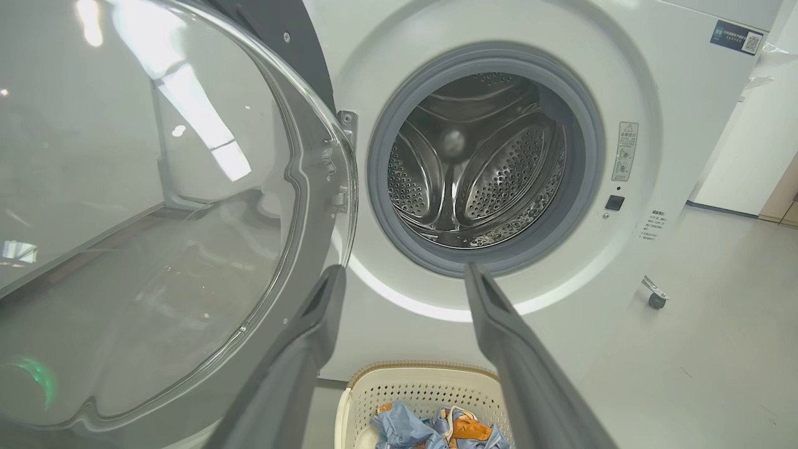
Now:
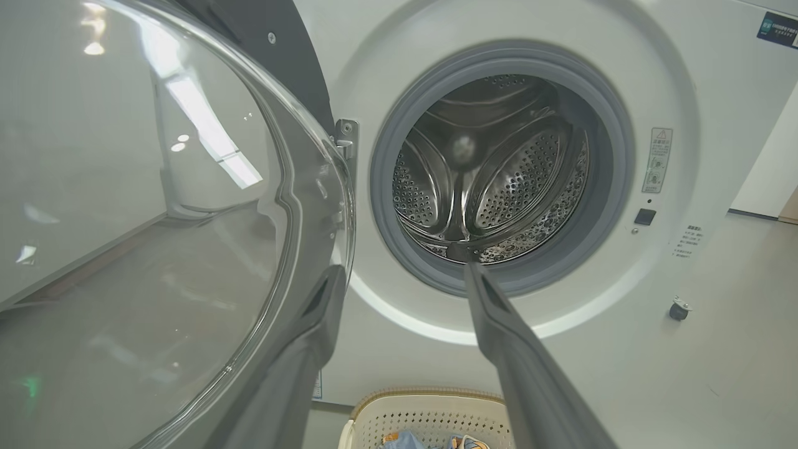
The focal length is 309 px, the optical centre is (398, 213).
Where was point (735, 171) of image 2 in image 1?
[694, 162]
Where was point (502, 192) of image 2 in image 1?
[490, 184]
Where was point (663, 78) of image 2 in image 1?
[630, 78]
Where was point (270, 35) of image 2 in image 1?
[285, 34]
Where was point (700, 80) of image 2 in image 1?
[662, 79]
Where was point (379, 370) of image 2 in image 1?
[374, 346]
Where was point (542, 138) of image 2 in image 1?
[527, 133]
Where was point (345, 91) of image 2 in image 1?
[347, 85]
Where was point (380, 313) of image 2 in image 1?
[376, 291]
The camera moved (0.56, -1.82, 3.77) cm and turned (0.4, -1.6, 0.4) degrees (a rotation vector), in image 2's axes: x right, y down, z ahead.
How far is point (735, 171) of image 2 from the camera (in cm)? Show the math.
Same point in image 1: (694, 162)
Lens distortion: too large to triangulate
Estimated depth: about 33.3 cm
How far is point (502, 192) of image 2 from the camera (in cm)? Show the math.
Same point in image 1: (490, 184)
Lens distortion: small
Corrected for the turn = (490, 184) rotated by (-0.4, 1.6, -0.4) degrees = (499, 185)
Parallax in y = 185 - 192 = -7 px, too small to triangulate
Estimated depth: about 66.7 cm
